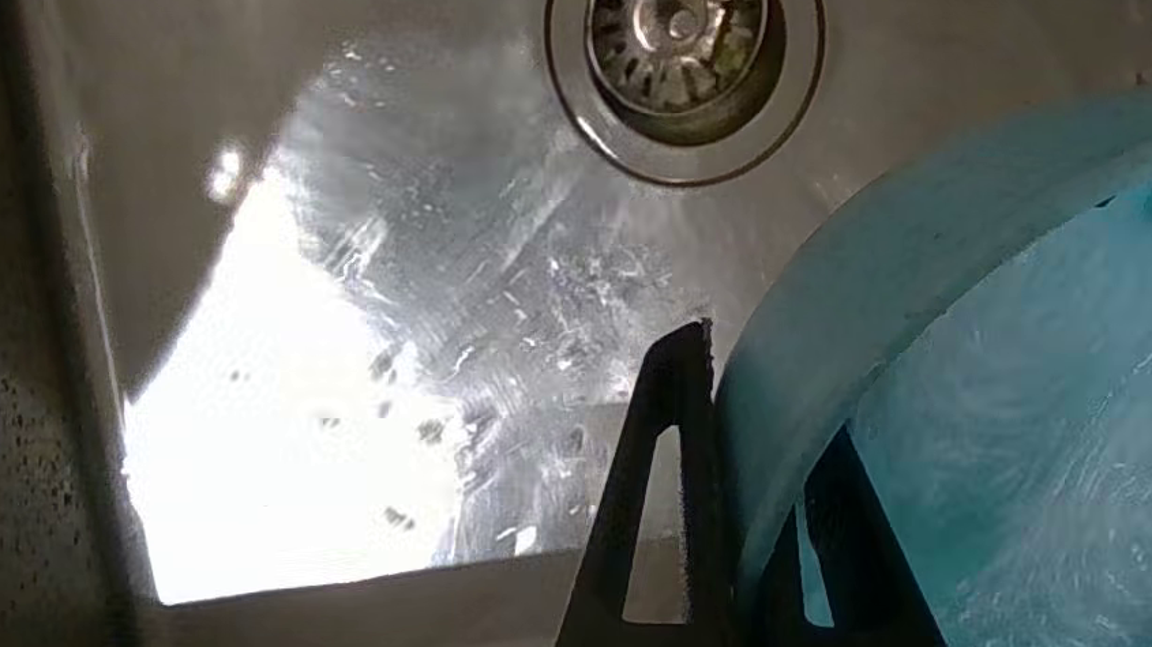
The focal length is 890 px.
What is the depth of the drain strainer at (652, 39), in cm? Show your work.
Physical size ≈ 12.0 cm
Edges: (547, 39), (821, 39)
Size in the image = 821 - 547 = 274 px
Depth = focal length · physical size / size in the image = 890 · 12.0 / 274 = 39.0 cm
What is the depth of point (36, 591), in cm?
28.6
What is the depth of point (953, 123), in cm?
41.1
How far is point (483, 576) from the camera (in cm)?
39.4
